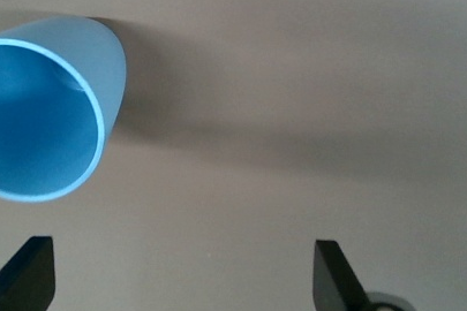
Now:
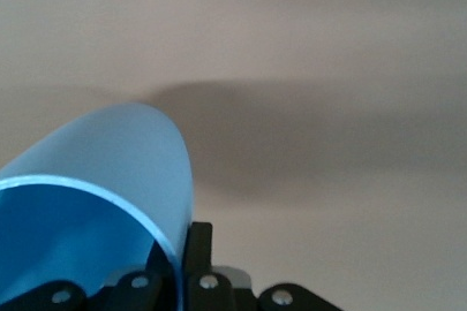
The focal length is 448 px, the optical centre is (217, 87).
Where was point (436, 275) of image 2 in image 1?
[251, 211]
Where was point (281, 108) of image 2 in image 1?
[127, 45]
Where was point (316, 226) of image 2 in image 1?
[152, 156]
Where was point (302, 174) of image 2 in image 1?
[142, 107]
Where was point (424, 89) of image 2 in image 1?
[246, 43]
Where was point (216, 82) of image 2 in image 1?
[73, 14]
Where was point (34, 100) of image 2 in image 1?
out of view
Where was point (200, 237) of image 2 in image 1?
on the gripper
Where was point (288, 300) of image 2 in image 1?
on the gripper
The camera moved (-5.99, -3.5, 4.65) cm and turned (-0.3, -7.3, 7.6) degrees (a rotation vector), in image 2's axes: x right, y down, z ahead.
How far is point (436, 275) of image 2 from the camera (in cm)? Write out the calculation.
Match in image 1: (251, 211)
Lens distortion: small
With the camera's turn undone = (251, 211) rotated by (0.3, 7.3, -7.6) degrees = (325, 201)
Parallax in x = 325 − 436 = -111 px
Pixels from centre = 325 − 217 = 108 px
Depth = (focal length × move right − pixels from centre × move ahead) ÷ parallax = (448 × (-5.99) − 108 × 4.65) ÷ (-111) = (-2683.52 − 502.2) ÷ (-111) = -3185.72 ÷ (-111) = 28.7 cm
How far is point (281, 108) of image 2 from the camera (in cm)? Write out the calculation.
Match in image 1: (127, 45)
Lens distortion: small
With the camera's turn undone = (127, 45) rotated by (0.3, 7.3, -7.6) degrees = (180, 52)
Parallax in x = 180 − 281 = -101 px
Pixels from centre = 180 − 217 = -37 px
Depth = (focal length × move right − pixels from centre × move ahead) ÷ parallax = (448 × (-5.99) − (-37) × 4.65) ÷ (-101) = (-2683.52 − (-172.05)) ÷ (-101) = -2511.47 ÷ (-101) = 24.9 cm
